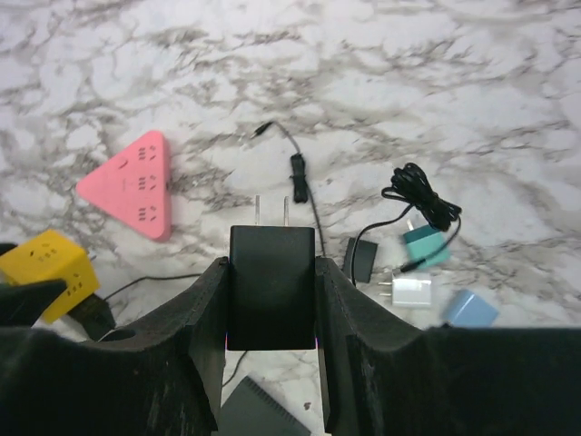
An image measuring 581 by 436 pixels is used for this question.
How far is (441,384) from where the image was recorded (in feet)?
0.111

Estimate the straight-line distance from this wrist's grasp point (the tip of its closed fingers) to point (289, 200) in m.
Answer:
0.324

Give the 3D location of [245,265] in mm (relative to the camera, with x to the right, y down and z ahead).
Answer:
(-19, 18, 139)

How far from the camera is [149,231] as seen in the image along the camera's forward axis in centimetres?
45.6

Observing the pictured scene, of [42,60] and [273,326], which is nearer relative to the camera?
[273,326]

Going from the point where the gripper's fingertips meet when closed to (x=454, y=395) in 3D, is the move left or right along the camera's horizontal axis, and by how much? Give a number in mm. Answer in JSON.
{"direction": "right", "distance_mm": 20}

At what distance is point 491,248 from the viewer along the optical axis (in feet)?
1.383

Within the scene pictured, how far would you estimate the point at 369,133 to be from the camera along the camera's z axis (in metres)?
0.471

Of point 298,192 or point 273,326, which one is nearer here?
point 273,326

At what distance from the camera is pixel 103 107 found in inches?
21.31

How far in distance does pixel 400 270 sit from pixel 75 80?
567mm

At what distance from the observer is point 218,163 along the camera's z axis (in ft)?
1.623

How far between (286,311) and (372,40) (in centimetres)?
47.2

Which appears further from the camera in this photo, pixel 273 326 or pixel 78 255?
pixel 78 255

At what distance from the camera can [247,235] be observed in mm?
142

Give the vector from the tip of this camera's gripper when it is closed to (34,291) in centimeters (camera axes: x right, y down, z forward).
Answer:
(-21.9, 4.2, 15.7)

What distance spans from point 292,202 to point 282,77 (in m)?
0.183

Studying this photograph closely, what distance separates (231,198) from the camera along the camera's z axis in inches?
18.99

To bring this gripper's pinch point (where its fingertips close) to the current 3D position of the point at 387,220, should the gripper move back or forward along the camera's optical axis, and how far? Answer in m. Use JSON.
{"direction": "forward", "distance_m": 0.297}

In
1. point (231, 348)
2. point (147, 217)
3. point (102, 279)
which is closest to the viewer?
point (231, 348)

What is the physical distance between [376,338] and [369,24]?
534 mm

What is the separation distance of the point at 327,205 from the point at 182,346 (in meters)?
0.396

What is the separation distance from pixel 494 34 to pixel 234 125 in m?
0.372

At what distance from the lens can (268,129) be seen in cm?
49.2

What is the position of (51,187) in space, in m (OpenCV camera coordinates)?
(-0.364, -0.050, 0.529)

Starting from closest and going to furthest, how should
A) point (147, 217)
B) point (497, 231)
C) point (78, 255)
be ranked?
point (78, 255), point (497, 231), point (147, 217)

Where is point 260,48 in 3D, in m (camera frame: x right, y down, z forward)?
(-0.049, -0.252, 0.519)
